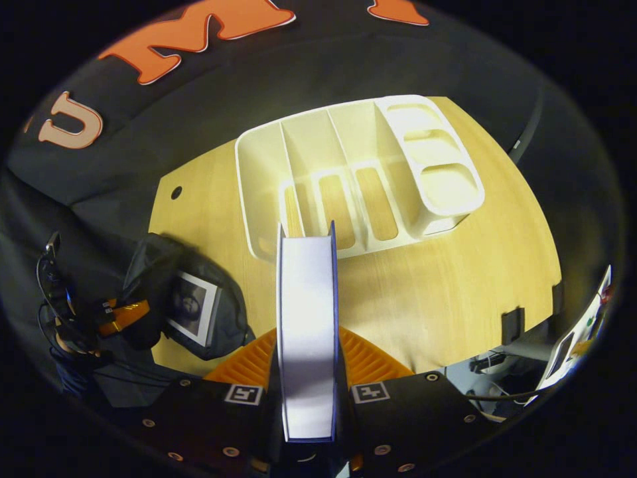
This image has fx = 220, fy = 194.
- What depth would a depth sensor at the camera report for the book at (193, 309)? Use a full sentence.
- Seen from the camera, the book at (193, 309) lies at a depth of 39.0 centimeters.
- The spot at pixel (397, 216) is how far from the book at (193, 309)? Use a full sentence.
- The book at (193, 309) and the spot at pixel (397, 216) sit about 47.6 centimeters from each other.
- how far is the spot at pixel (273, 376) from the spot at pixel (401, 145) in real life
Use a full sentence.
- Between the spot at pixel (401, 145) and the spot at pixel (273, 376), the distance is 31.1 centimeters.
- Could you check if the spot at pixel (250, 352) is closer to the camera than 20 centimeters?
- Yes
